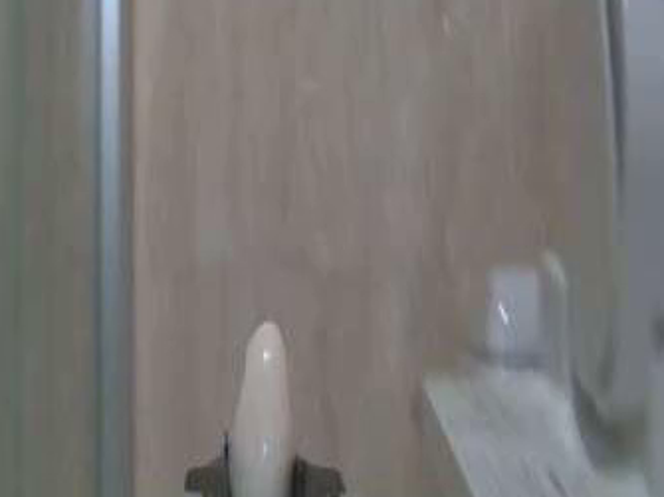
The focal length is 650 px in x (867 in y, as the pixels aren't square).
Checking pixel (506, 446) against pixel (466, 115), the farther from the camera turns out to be pixel (466, 115).
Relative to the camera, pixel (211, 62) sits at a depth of 74.3 centimetres.
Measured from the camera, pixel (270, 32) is 75.2 centimetres away.
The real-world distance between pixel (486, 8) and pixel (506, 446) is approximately 46.4 centimetres.
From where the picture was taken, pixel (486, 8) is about 75.9 centimetres away.
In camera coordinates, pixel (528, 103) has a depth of 74.5 centimetres.
